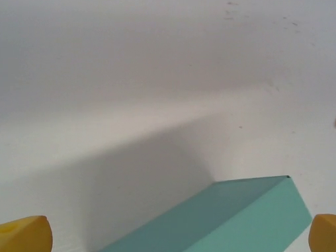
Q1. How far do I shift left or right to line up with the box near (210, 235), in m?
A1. 0.020 metres right

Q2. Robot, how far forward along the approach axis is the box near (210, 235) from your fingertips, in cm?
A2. approximately 5.2 centimetres

